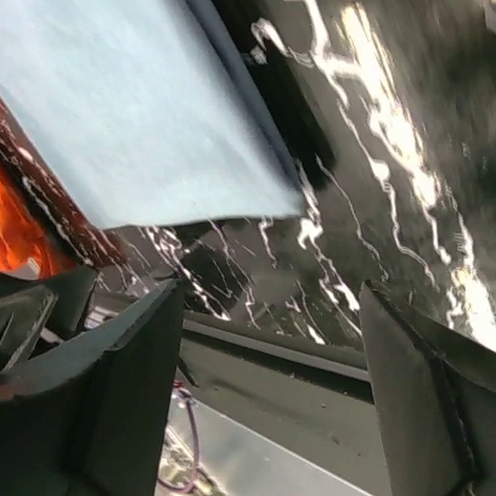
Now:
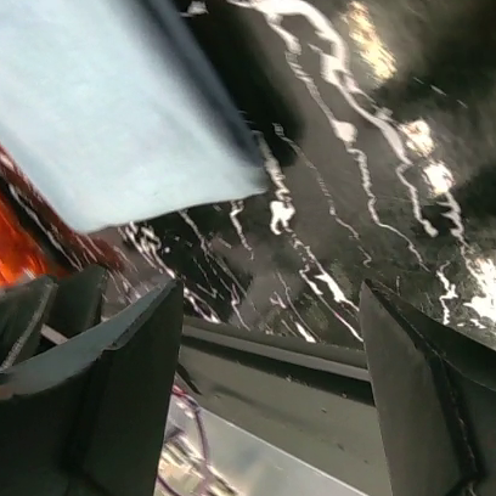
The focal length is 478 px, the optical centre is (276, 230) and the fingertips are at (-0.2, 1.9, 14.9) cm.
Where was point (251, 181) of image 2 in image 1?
[289, 202]
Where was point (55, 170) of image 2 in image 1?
[88, 172]
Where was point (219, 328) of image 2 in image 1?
[228, 326]
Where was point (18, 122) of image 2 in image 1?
[61, 126]
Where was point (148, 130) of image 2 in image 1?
[198, 150]
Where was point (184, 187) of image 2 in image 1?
[225, 202]
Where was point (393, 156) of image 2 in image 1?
[420, 194]
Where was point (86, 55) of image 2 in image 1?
[149, 81]
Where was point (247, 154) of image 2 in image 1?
[289, 180]
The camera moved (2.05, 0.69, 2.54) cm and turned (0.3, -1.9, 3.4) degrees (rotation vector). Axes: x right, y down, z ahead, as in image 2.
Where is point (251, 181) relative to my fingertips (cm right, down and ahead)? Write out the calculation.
Same point in image 1: (289, 202)
Lens distortion: small
With the camera's turn undone = (289, 202) rotated by (-0.3, 1.9, -3.4) degrees = (303, 203)
Shift in x = 303 - 251 = 52 px
Pixels from centre = 303 - 276 = 27 px
Depth = (focal length * move right - pixels from centre * move ahead) / shift = (478 * 2.05 - 27 * 2.54) / 52 = (979.9 - 68.58) / 52 = 911.32 / 52 = 17.5 cm
Right of the camera = (x - centre x) * depth / focal length = (251 - 276) * 17.5 / 478 = -0.9 cm
Down from the camera = (y - centre y) * depth / focal length = (181 - 230) * 17.5 / 478 = -1.8 cm
Offset = (right, down, depth) - fingertips = (-0.9, -1.8, 17.5) - (-0.2, 1.9, 14.9) = (-0.7, -3.7, 2.6) cm
Between the fingers? no
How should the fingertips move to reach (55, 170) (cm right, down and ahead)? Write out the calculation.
Same point in image 1: (88, 172)
Lens distortion: small
With the camera's turn undone = (88, 172) rotated by (-0.3, 1.9, -3.4) degrees = (103, 186)
Shift in x = 103 - 55 = 48 px
Pixels from centre = 103 - 276 = -173 px
Depth = (focal length * move right - pixels from centre * move ahead) / shift = (478 * 2.05 - (-173) * 2.54) / 48 = (979.9 - (-439.42)) / 48 = 1419.32 / 48 = 29.6 cm
Right of the camera = (x - centre x) * depth / focal length = (55 - 276) * 29.6 / 478 = -13.7 cm
Down from the camera = (y - centre y) * depth / focal length = (170 - 230) * 29.6 / 478 = -3.7 cm
Offset = (right, down, depth) - fingertips = (-13.7, -3.7, 29.6) - (-0.2, 1.9, 14.9) = (-13.5, -5.6, 14.7) cm
Between the fingers? no
